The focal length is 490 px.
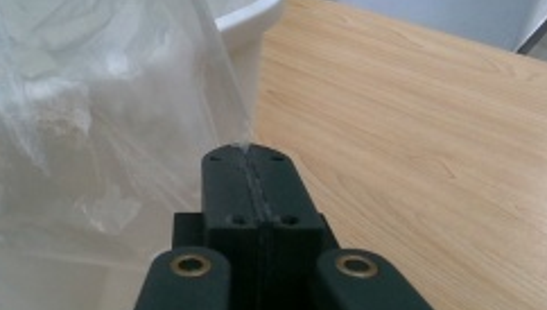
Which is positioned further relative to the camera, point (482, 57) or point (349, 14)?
point (349, 14)

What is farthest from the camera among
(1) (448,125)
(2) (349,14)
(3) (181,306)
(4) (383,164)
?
(2) (349,14)

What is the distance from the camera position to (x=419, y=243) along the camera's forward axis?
28.8 centimetres

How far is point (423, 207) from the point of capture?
0.312m

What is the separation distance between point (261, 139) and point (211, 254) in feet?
0.923

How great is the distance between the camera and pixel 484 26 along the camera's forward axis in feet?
5.804

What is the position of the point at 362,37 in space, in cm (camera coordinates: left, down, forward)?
(-8.5, -11.6, 50.2)

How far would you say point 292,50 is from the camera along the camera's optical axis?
18.52 inches

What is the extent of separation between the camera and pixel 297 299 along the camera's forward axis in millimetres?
82

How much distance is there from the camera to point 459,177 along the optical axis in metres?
0.337

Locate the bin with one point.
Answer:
(247, 12)

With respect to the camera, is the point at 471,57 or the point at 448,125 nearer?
the point at 448,125

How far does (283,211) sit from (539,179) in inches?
12.01

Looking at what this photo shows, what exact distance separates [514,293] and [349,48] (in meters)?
0.280

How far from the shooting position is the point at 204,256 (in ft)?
0.239

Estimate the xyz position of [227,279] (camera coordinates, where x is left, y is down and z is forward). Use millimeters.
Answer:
(7, 17, 69)

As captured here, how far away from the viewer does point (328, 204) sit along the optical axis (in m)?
0.306

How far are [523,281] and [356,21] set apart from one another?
337 millimetres
